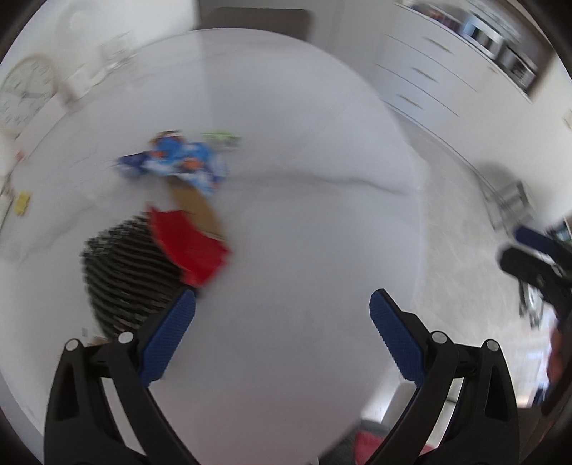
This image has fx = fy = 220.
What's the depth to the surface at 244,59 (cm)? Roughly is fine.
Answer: 38 centimetres.
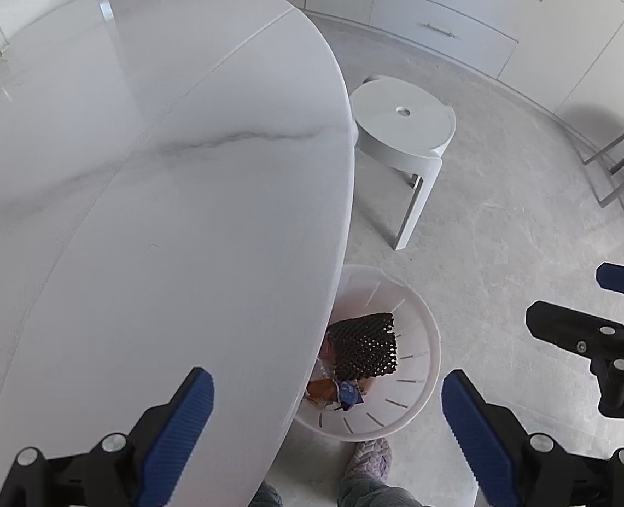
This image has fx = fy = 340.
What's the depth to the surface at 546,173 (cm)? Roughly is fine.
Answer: 131 centimetres.
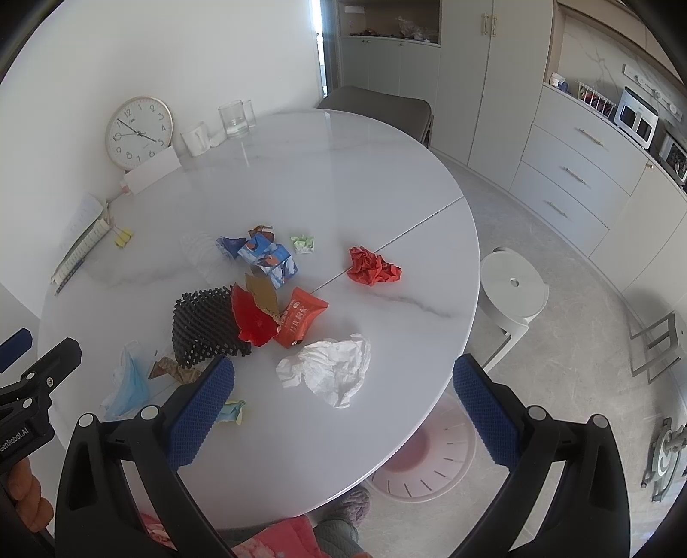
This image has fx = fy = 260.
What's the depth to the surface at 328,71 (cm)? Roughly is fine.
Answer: 221 centimetres.
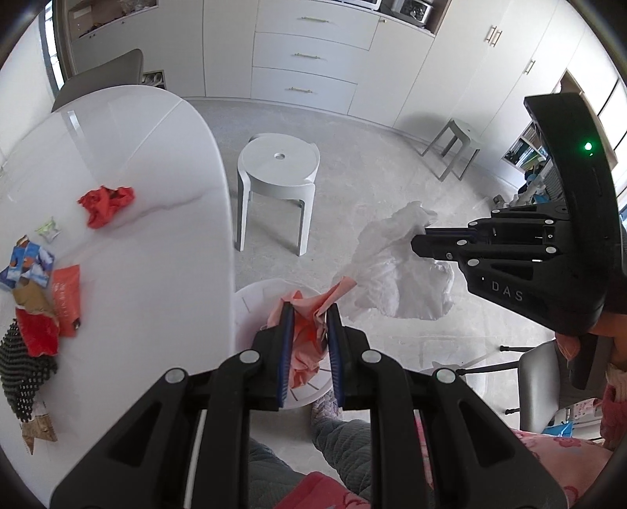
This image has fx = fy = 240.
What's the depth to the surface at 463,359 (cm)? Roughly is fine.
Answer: 99 centimetres.
